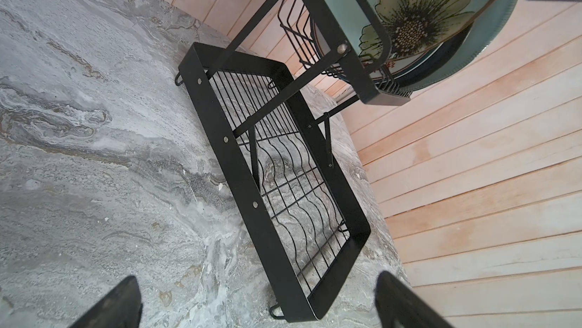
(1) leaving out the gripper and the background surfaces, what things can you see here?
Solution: a black two-tier dish rack, flower-patterned plate
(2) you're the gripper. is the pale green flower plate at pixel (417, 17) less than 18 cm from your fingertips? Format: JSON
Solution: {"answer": false}
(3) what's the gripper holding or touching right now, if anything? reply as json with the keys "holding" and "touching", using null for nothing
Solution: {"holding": null, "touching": null}
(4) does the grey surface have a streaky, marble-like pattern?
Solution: yes, it does
